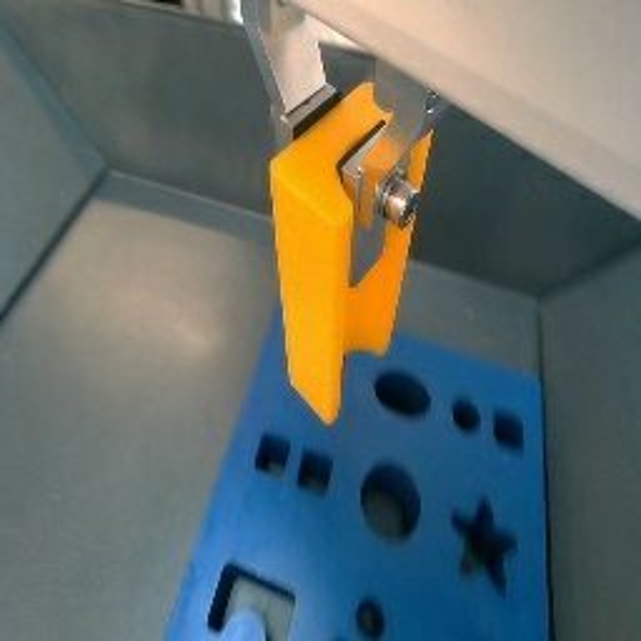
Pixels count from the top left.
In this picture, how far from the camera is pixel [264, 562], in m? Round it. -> 0.26 m
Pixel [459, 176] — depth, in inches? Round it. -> 15 in
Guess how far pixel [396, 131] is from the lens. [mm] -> 101 mm
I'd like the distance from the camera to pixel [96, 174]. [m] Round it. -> 0.49 m
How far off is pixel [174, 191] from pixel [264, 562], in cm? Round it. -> 36 cm
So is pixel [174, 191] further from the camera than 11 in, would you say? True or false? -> true
